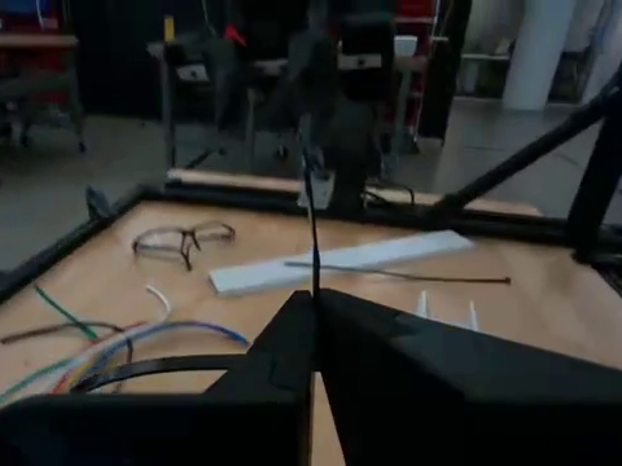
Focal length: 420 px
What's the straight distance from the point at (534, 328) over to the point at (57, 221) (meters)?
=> roughly 2.62 m
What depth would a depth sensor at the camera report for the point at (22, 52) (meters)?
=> Roughly 3.28 m from the viewpoint.
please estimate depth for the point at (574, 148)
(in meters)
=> 4.30 m from the camera.
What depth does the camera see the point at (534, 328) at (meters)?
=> It's roughly 0.48 m from the lens.
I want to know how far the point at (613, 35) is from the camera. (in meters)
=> Maybe 4.75 m.
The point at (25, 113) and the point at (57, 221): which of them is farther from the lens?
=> The point at (25, 113) is the farther one.
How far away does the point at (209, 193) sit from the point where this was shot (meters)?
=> Close to 0.75 m.
